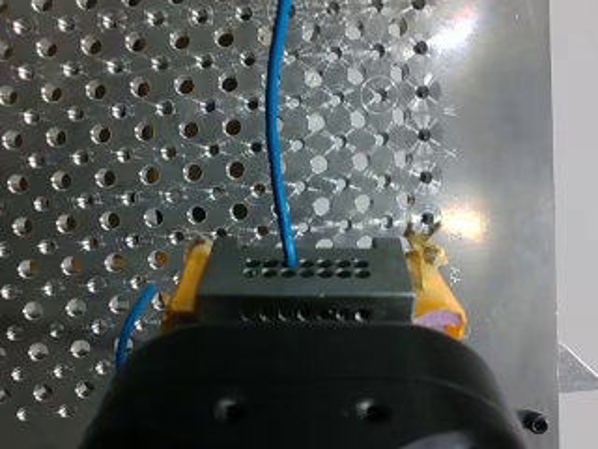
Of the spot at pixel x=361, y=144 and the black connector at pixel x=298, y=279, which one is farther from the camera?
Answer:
The spot at pixel x=361, y=144.
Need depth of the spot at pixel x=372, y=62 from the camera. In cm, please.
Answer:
Approx. 27.4 centimetres.
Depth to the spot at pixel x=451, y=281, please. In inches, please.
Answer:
Approx. 11.4 inches.
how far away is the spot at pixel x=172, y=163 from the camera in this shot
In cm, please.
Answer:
Approx. 27.1 centimetres.
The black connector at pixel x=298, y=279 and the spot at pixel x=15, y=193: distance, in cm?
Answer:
Approx. 20.8 centimetres.
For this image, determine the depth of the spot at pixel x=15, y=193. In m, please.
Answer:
Approx. 0.267 metres.
